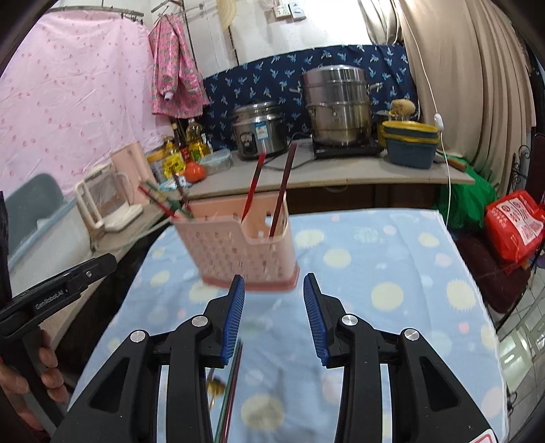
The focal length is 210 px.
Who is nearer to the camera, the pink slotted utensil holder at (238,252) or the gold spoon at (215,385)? gold spoon
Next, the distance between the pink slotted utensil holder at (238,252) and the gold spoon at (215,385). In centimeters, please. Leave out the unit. 19.1
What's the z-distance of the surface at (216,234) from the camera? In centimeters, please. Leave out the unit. 29.1
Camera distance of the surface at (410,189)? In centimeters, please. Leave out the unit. 65.6
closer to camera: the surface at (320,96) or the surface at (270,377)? surface at (270,377)
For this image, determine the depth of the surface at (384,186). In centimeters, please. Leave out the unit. 68.3
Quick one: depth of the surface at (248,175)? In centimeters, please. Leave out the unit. 77.3
